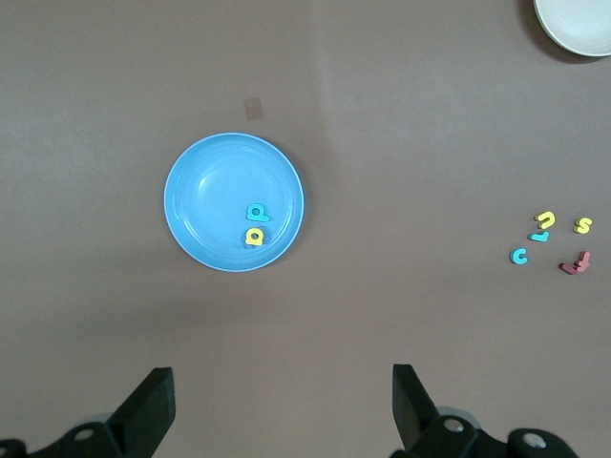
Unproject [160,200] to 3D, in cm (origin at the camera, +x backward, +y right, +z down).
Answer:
(-54.1, -21.7, -4.8)

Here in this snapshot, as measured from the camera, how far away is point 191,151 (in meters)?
0.511

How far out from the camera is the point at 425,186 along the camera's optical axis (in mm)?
556

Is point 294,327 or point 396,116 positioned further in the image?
point 294,327

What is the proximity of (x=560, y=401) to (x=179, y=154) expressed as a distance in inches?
29.05

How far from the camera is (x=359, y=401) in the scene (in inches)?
23.83

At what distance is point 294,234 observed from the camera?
53.8cm

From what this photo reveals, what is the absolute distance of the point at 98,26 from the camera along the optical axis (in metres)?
0.501

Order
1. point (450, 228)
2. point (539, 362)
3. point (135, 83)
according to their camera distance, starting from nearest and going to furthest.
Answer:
point (135, 83) < point (450, 228) < point (539, 362)

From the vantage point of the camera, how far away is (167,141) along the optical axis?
1.736 ft

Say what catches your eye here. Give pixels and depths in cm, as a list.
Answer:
- blue plate (211, 191): 53.5 cm

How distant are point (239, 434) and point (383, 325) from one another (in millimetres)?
298

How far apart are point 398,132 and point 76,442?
20.64 inches

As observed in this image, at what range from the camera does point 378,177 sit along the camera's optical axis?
0.551m

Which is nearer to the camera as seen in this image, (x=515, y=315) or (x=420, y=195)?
(x=420, y=195)

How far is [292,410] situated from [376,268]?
0.891ft

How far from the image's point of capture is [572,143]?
0.555 metres

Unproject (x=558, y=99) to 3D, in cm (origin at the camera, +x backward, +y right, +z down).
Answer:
(-54.3, 37.0, -19.8)
